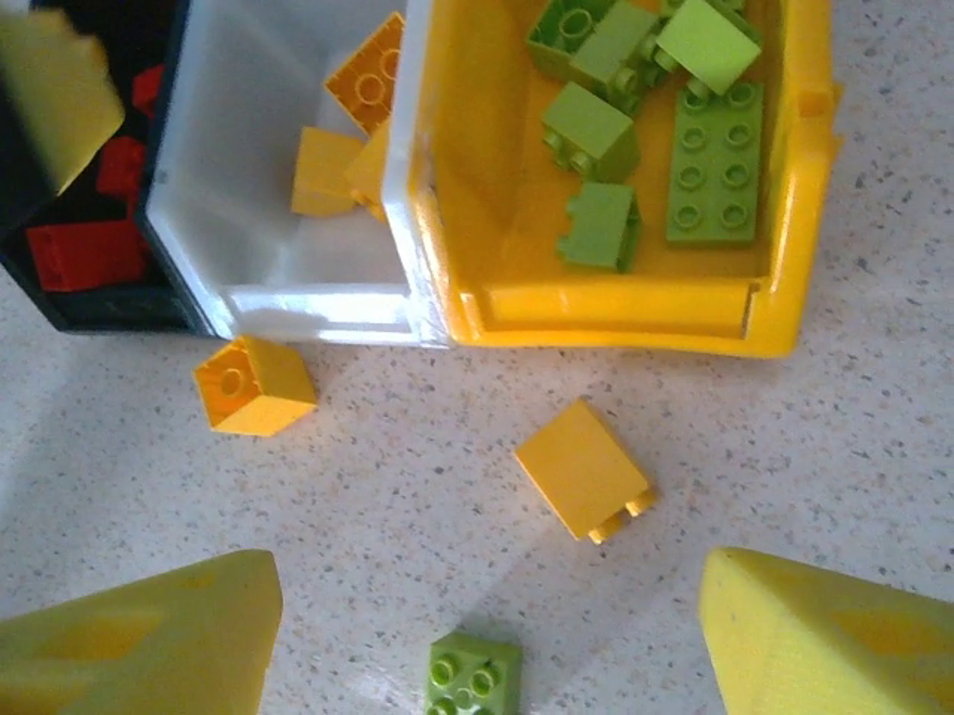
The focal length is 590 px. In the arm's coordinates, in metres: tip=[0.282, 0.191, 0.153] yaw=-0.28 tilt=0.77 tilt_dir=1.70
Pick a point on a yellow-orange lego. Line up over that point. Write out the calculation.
Yellow-orange lego: pixel (574, 461)
Spot straight below the gripper: (611, 538)
Gap right in the picture ≈ -0.010 m
Gap up in the picture ≈ 0.026 m
Picture right, in the arm's axes = (cos(yaw), sin(yaw)) = (cos(-0.28), sin(-0.28)) = (0.961, -0.276)
Picture up, in the arm's axes = (-sin(yaw), cos(yaw)) = (0.276, 0.961)
Move = gap right × picture right + gap up × picture up = -0.010 × (0.961, -0.276) + 0.026 × (0.276, 0.961) = (-0.002, 0.028) m
Goal = tip + move = (0.282, 0.191) + (-0.002, 0.028) = (0.280, 0.219) m
Length of the move = √((-0.002)² + 0.028²) = 0.028 m
Lined up before moving (within 0.02 m)? 0.028 ≥ 0.02, so no
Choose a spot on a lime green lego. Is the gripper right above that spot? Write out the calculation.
Lime green lego: pixel (471, 671)
Spot straight below the gripper: (611, 538)
Gap right in the picture ≈ -0.055 m
Gap up in the picture ≈ -0.048 m
Picture right, in the arm's axes = (cos(yaw), sin(yaw)) = (cos(-0.28), sin(-0.28)) = (0.961, -0.276)
Picture up, in the arm's axes = (-sin(yaw), cos(yaw)) = (0.276, 0.961)
Move = gap right × picture right + gap up × picture up = -0.055 × (0.961, -0.276) + (-0.048) × (0.276, 0.961) = (-0.066, -0.031) m
Goal = tip + move = (0.282, 0.191) + (-0.066, -0.031) = (0.216, 0.160) m
Length of the move = √((-0.066)² + (-0.031)²) = 0.073 m
Lined up (within 0.02 m)? 0.073 ≥ 0.02, so no
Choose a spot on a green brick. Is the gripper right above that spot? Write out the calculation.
Green brick: pixel (717, 142)
Spot straight below the gripper: (611, 538)
Gap right in the picture ≈ 0.049 m
Gap up in the picture ≈ 0.145 m
Picture right, in the arm's axes = (cos(yaw), sin(yaw)) = (cos(-0.28), sin(-0.28)) = (0.961, -0.276)
Picture up, in the arm's axes = (-sin(yaw), cos(yaw)) = (0.276, 0.961)
Move = gap right × picture right + gap up × picture up = 0.049 × (0.961, -0.276) + 0.145 × (0.276, 0.961) = (0.087, 0.126) m
Goal = tip + move = (0.282, 0.191) + (0.087, 0.126) = (0.369, 0.317) m
Length of the move = √(0.087² + 0.126²) = 0.153 m
Lined up (within 0.02 m)? 0.153 ≥ 0.02, so no
